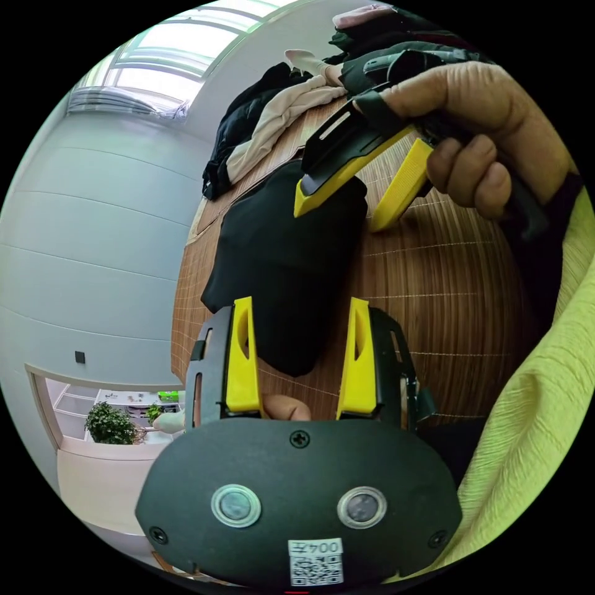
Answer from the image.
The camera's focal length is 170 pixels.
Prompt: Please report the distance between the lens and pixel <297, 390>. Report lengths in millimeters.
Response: Close to 259 millimeters.

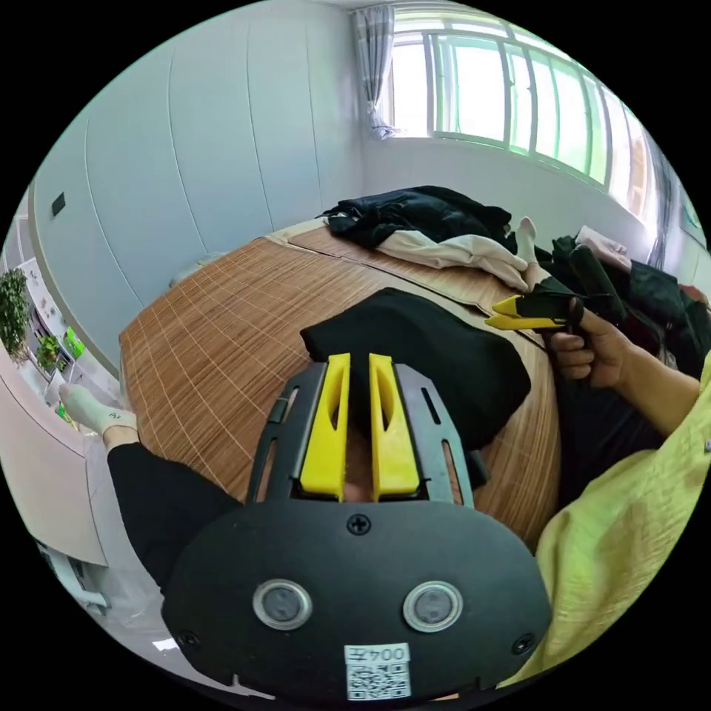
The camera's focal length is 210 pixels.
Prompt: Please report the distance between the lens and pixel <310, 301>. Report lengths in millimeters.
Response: Close to 522 millimeters.

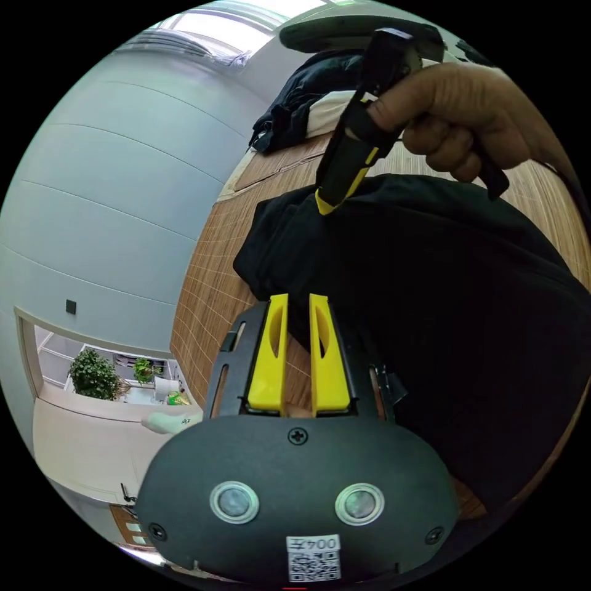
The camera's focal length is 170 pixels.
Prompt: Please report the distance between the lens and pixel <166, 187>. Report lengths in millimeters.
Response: Close to 937 millimeters.

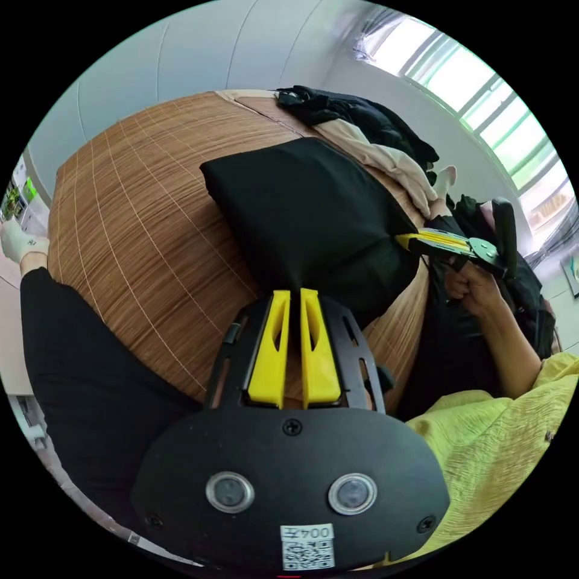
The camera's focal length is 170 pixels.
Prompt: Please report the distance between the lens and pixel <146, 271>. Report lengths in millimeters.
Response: Close to 194 millimeters.

